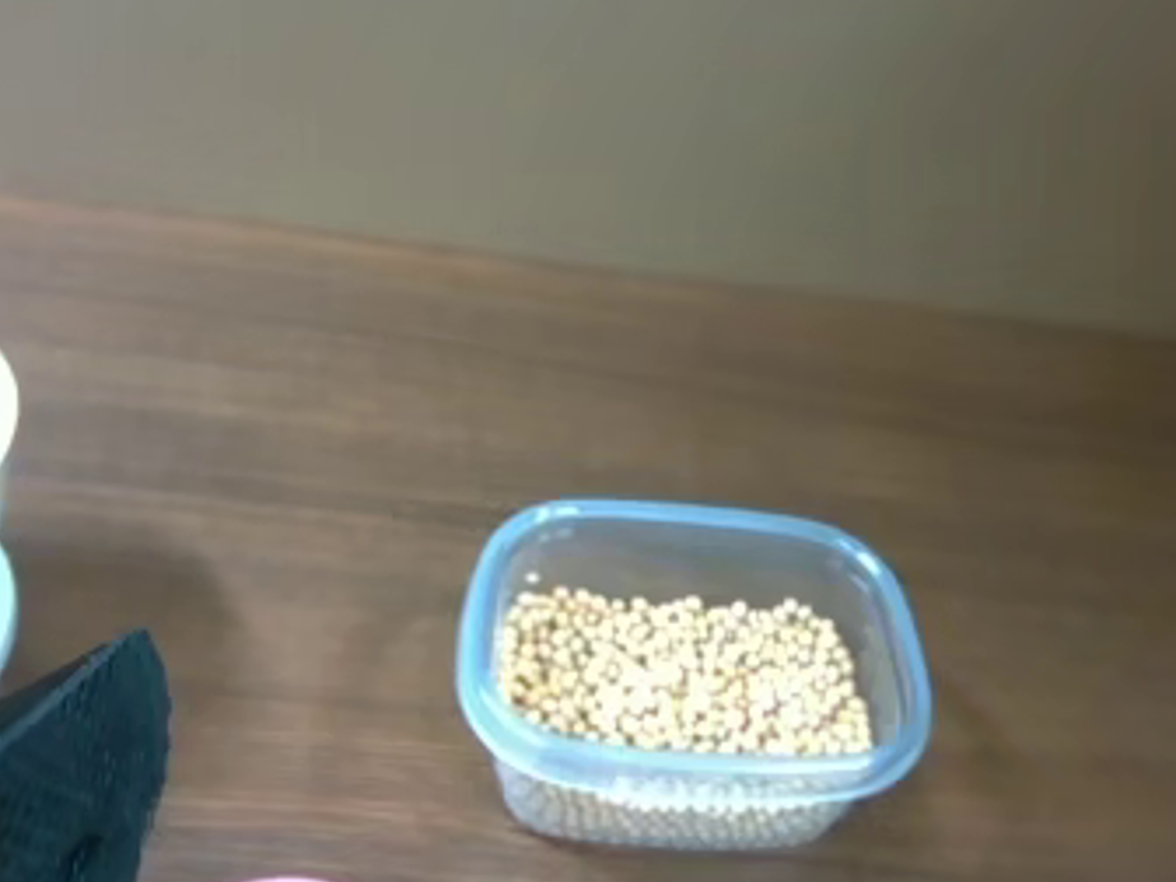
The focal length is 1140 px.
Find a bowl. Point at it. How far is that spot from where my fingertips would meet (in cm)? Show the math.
Where the fingertips would meet: at (713, 705), depth ≈ 9.5 cm
Bowl: at (593, 792), depth ≈ 35.0 cm
Ahead = object depth - fingertip depth = 35.0 - 9.5 = 25.5 cm
Right of the fingertips ≈ -3.8 cm
Down from the fingertips ≈ 12.1 cm
Total distance = √(ahead² + right² + down²) = √(25.5² + (-3.8)² + 12.1²) = 28.5 cm
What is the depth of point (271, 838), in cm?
37.8
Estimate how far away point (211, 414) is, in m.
0.541
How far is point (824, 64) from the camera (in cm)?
66.1
